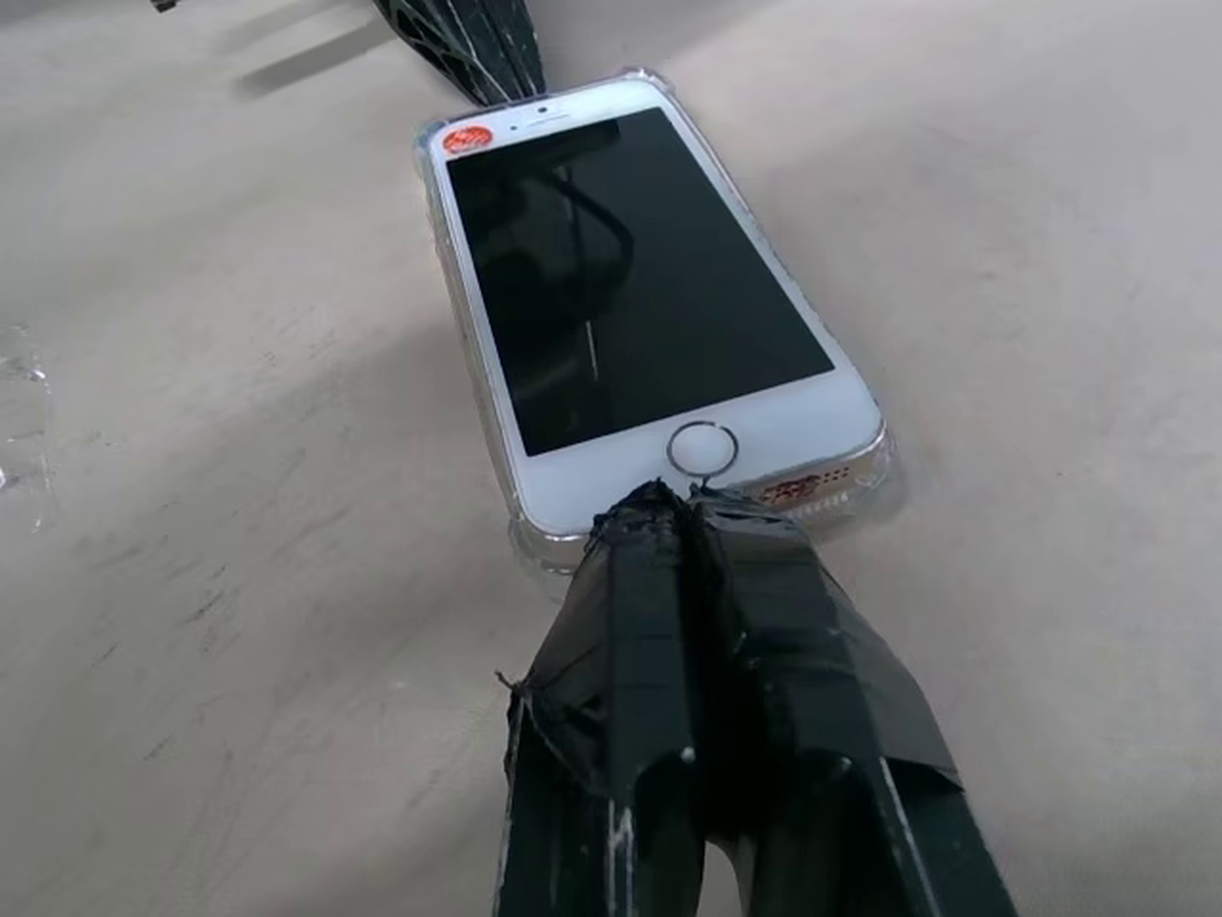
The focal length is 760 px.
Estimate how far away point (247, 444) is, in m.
0.14
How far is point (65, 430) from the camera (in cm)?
14.2
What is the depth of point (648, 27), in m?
0.19
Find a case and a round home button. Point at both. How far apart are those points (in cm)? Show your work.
Case: pixel (825, 495), depth ≈ 11.4 cm
Round home button: pixel (701, 447), depth ≈ 11.2 cm
Difference across the image ≈ 2.0 cm
Depth difference = 11.4 - 11.2 = 0.2 cm
Total distance = sqrt(difference across the image^2 + depth difference^2) = sqrt(2.0^2 + 0.2^2) = 2.0 cm
